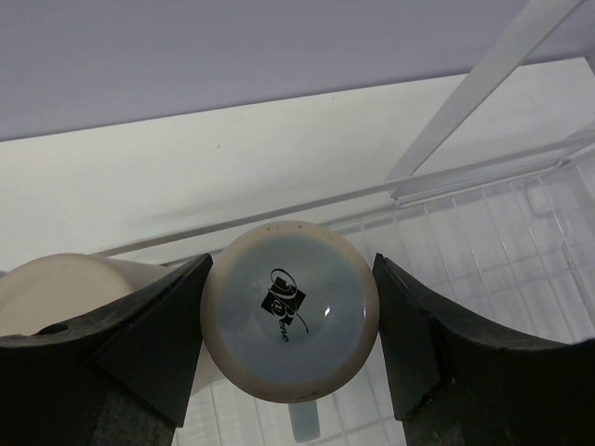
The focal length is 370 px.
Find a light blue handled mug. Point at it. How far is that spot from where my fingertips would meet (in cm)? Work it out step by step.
Where the fingertips would meet: pixel (291, 266), depth ≈ 14.9 cm
Light blue handled mug: pixel (290, 310), depth ≈ 14.1 cm
Ahead = object depth - fingertip depth = 14.1 - 14.9 = -0.8 cm
Right of the fingertips ≈ 0.0 cm
Down from the fingertips ≈ 1.6 cm
Distance = sqrt(ahead^2 + right^2 + down^2) = sqrt((-0.8)^2 + 0.0^2 + 1.6^2) = 1.8 cm
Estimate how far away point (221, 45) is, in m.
0.269
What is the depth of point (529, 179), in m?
0.351
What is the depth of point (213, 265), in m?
0.141
